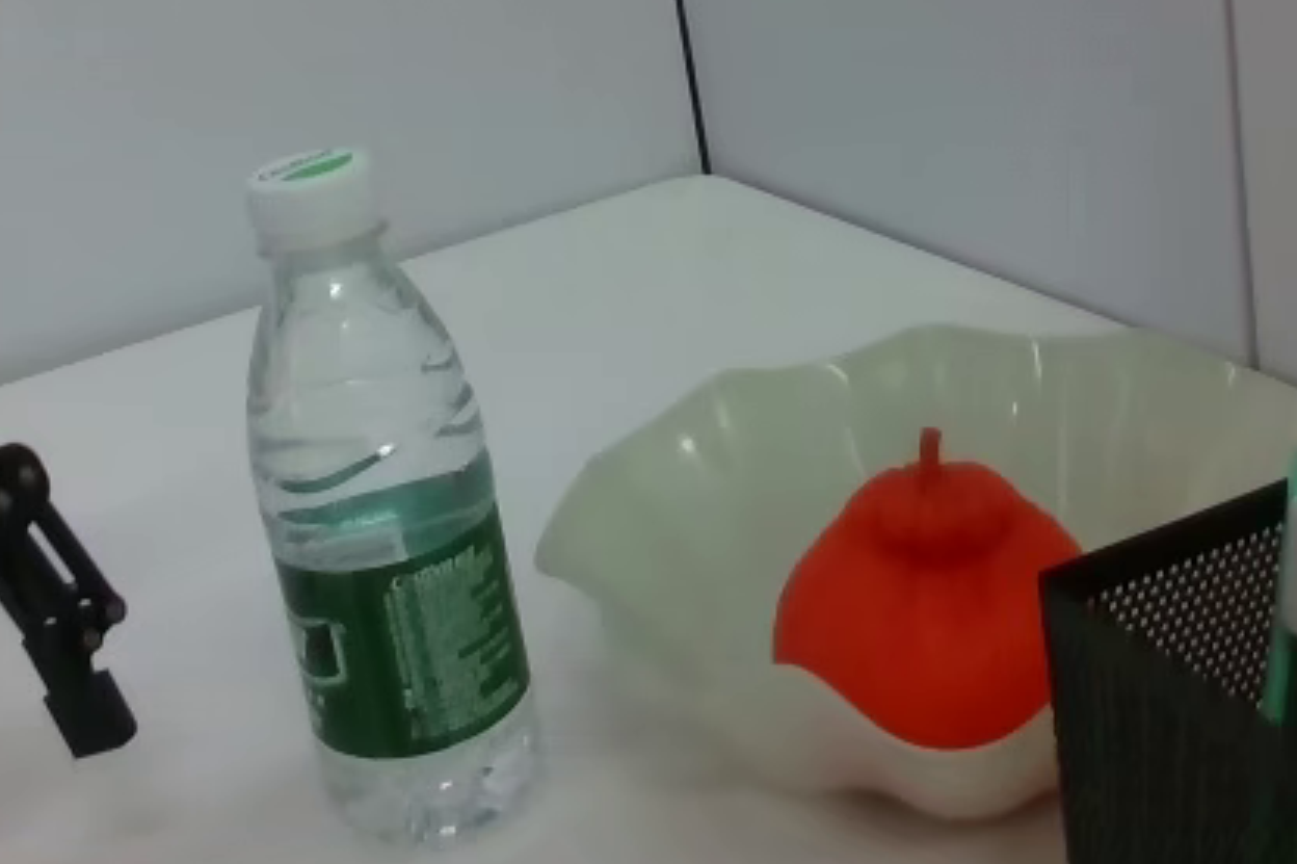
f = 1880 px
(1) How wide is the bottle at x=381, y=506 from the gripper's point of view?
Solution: Approx. 5.7 cm
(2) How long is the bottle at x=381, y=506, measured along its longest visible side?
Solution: Approx. 18.0 cm
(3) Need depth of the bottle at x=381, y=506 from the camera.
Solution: Approx. 46.3 cm
